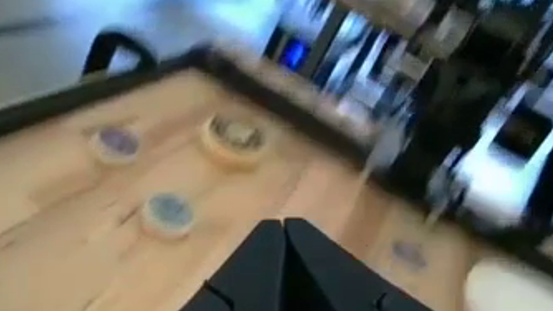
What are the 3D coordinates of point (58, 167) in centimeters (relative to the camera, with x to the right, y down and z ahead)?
(-20.6, 1.2, 49.4)

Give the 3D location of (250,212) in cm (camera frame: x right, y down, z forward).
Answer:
(-2.9, 6.1, 57.6)

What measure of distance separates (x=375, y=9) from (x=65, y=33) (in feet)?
5.19

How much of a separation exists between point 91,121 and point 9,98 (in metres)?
1.69

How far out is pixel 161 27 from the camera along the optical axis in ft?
10.96

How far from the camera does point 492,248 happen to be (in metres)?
0.75

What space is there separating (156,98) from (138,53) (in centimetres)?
7.9

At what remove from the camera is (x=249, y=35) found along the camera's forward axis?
3.90 meters

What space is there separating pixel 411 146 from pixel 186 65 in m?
0.35

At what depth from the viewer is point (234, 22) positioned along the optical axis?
13.001 ft

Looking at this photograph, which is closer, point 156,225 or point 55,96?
point 156,225

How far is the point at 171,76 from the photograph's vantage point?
2.502ft

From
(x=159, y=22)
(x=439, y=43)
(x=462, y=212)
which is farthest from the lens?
(x=159, y=22)

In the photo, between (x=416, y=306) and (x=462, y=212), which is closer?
(x=416, y=306)

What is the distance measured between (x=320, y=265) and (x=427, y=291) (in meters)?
0.55

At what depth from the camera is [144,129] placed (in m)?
0.62

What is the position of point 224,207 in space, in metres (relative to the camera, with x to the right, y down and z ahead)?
(-0.056, 0.054, 0.560)

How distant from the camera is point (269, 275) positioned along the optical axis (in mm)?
78

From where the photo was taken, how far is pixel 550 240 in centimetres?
82.7

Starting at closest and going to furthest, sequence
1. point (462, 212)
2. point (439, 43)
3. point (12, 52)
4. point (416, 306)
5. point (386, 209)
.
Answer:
1. point (416, 306)
2. point (439, 43)
3. point (386, 209)
4. point (462, 212)
5. point (12, 52)

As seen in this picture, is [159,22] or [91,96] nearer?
[91,96]

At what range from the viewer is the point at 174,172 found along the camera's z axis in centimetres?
57.1

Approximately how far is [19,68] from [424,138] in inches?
79.78
